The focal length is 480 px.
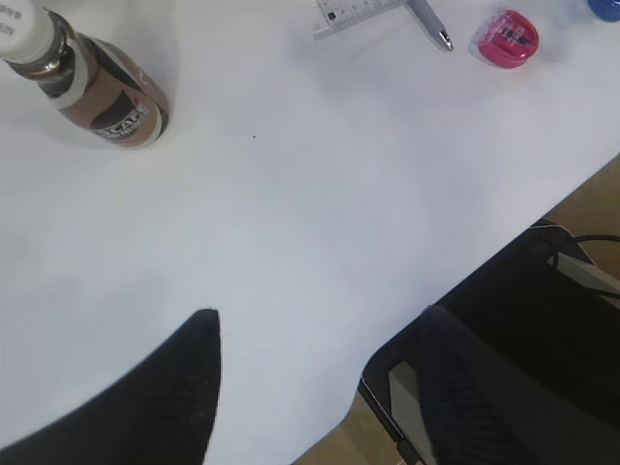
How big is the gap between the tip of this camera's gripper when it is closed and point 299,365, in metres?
0.268

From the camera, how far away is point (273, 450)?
0.371 metres

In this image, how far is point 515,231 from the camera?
1.244 ft

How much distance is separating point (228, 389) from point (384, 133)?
0.238 meters

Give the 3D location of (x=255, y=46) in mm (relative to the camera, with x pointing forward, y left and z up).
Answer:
(392, 45, 140)

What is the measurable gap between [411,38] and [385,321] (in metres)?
0.229

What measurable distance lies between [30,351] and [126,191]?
0.476ft

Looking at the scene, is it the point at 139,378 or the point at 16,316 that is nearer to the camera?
the point at 139,378

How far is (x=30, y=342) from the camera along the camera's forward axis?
0.378 meters

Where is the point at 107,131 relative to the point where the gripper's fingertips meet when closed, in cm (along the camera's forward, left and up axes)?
(20.4, 14.0, 9.0)

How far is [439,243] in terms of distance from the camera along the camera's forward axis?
37.9 centimetres

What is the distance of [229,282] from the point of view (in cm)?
37.9

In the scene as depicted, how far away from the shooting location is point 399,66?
38.9cm

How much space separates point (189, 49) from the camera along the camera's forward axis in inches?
15.45

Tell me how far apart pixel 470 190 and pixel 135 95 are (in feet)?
0.848

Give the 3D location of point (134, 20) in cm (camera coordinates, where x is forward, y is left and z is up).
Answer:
(39.5, 14.5, 16.1)

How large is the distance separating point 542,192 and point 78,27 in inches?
15.69

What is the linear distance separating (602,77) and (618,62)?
19mm

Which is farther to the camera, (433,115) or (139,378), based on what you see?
(433,115)

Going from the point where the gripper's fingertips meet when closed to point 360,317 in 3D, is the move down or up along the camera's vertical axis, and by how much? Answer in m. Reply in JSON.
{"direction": "down", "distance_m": 0.048}

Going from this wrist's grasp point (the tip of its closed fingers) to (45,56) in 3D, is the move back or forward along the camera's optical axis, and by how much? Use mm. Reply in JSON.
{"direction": "forward", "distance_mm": 121}

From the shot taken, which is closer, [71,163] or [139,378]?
[139,378]

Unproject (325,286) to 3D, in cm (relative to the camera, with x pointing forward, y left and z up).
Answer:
(37.8, -1.2, -5.5)

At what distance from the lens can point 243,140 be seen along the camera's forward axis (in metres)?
0.387

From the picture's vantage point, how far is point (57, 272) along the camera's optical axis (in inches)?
15.00
